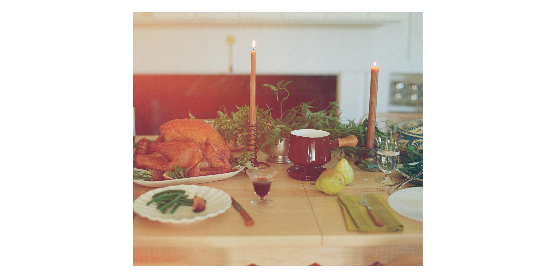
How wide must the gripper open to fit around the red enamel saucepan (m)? roughly 0.14 meters
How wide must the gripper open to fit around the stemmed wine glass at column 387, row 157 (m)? roughly 0.07 meters
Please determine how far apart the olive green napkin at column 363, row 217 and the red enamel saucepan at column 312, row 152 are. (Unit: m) roughly 0.31 meters
